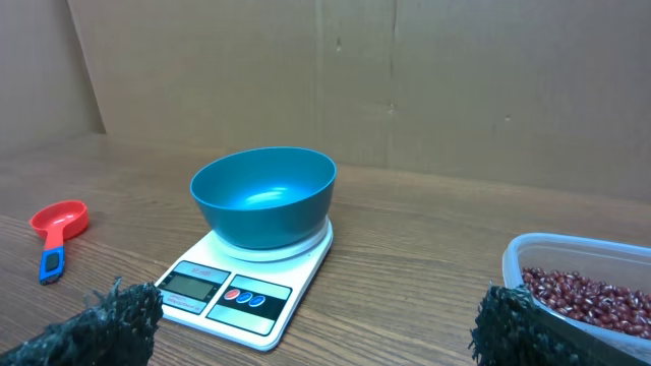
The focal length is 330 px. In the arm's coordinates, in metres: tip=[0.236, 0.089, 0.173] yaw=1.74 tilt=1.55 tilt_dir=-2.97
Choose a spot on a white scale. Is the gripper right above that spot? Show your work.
White scale: at (234, 289)
Spot straight below the gripper: below the picture
Offset right in the picture ≈ -0.096 m
Offset up in the picture ≈ 0.181 m
Picture right, in the arm's axes = (cos(yaw), sin(yaw)) = (cos(1.74), sin(1.74)) = (-0.168, 0.986)
Picture up, in the arm's axes = (-sin(yaw), cos(yaw)) = (-0.986, -0.168)
Move = offset right × picture right + offset up × picture up = -0.096 × (-0.168, 0.986) + 0.181 × (-0.986, -0.168) = (-0.162, -0.125) m
Goal = tip + move = (0.236, 0.089) + (-0.162, -0.125) = (0.074, -0.036) m
Distance to move = √((-0.162)² + (-0.125)²) = 0.205 m
Lined up (within 0.02 m)? 0.205 ≥ 0.02, so no
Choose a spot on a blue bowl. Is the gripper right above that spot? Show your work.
Blue bowl: at (260, 189)
Spot straight below the gripper: below the picture
Offset right in the picture ≈ -0.094 m
Offset up in the picture ≈ 0.342 m
Picture right, in the arm's axes = (cos(yaw), sin(yaw)) = (cos(1.74), sin(1.74)) = (-0.168, 0.986)
Picture up, in the arm's axes = (-sin(yaw), cos(yaw)) = (-0.986, -0.168)
Move = offset right × picture right + offset up × picture up = -0.094 × (-0.168, 0.986) + 0.342 × (-0.986, -0.168) = (-0.321, -0.150) m
Goal = tip + move = (0.236, 0.089) + (-0.321, -0.150) = (-0.085, -0.061) m
Distance to move = √((-0.321)² + (-0.150)²) = 0.354 m
Lined up (within 0.02 m)? 0.354 ≥ 0.02, so no
